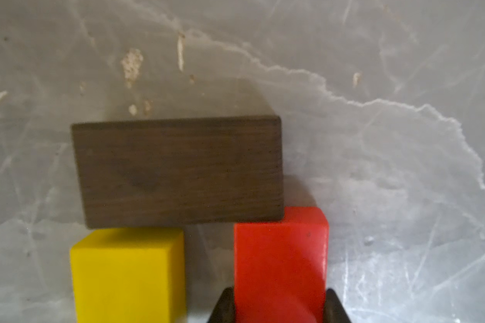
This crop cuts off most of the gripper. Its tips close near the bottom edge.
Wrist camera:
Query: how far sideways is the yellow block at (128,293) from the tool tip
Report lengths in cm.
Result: I'd say 4.5 cm to the left.
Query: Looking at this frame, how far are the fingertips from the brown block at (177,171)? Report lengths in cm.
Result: Close to 5.8 cm.
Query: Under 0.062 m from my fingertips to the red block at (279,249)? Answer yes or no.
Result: yes
